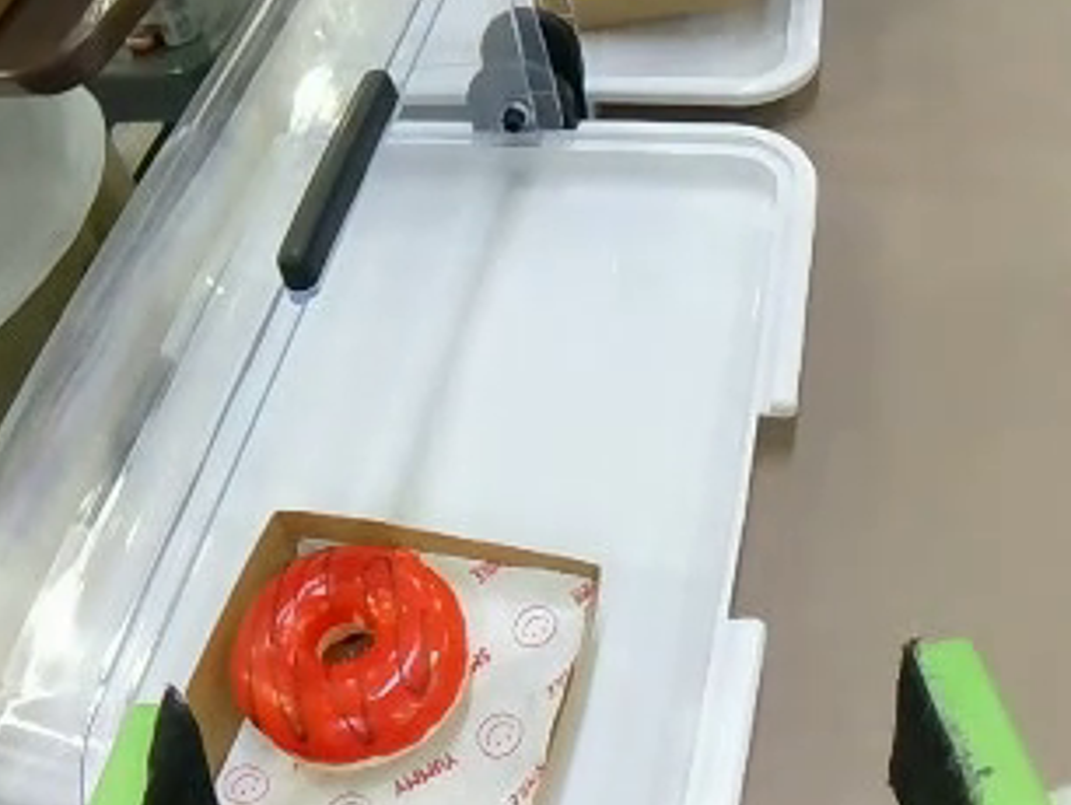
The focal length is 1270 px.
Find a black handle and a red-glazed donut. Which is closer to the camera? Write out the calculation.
Black handle: pixel (344, 166), depth ≈ 40.2 cm
Red-glazed donut: pixel (351, 663), depth ≈ 46.9 cm
Comparison: 40.2 < 46.9
Answer: black handle
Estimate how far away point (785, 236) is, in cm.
57.9
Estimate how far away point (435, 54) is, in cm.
74.3
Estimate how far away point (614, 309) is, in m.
0.60
